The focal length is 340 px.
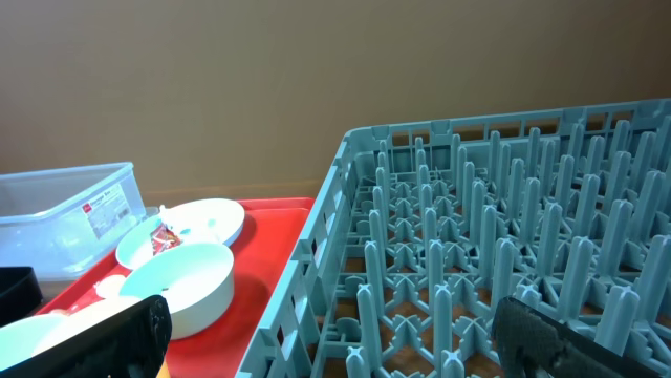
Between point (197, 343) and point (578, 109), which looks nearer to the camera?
point (197, 343)

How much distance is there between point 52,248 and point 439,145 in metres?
0.579

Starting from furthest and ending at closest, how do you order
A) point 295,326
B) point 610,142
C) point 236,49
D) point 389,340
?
point 236,49 → point 610,142 → point 389,340 → point 295,326

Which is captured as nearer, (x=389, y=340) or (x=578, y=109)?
(x=389, y=340)

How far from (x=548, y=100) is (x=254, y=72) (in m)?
0.478

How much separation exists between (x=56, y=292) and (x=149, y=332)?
1.632 feet

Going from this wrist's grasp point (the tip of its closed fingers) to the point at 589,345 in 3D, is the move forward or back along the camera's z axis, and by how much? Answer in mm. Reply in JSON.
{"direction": "back", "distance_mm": 29}

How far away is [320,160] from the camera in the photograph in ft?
2.077

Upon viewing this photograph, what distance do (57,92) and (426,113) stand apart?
0.717 meters

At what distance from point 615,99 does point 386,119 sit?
13.43 inches

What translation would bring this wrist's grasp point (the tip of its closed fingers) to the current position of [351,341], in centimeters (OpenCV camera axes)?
(1.8, 10.1, 20.7)

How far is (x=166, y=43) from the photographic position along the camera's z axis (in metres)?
0.591

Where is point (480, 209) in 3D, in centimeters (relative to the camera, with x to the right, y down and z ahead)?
(15.9, 2.3, 36.2)

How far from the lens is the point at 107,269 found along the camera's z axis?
469mm

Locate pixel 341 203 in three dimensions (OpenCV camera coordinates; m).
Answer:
(0.012, 0.018, 0.424)

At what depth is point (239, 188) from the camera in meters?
0.674

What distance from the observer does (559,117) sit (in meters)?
0.502

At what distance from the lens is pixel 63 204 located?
44.4 cm

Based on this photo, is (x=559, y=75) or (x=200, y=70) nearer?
(x=559, y=75)

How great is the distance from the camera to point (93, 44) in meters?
0.614

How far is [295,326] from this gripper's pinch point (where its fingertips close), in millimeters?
169

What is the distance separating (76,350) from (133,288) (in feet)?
1.169

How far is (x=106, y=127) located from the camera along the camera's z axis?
27.13 inches

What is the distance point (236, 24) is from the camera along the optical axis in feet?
1.822

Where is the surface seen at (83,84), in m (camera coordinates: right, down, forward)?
(-0.483, -0.202, 0.654)

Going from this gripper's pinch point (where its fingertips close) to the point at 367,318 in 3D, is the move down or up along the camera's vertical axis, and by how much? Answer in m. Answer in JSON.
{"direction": "down", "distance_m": 0.059}

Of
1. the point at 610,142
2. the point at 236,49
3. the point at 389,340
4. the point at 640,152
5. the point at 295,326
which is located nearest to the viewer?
the point at 295,326
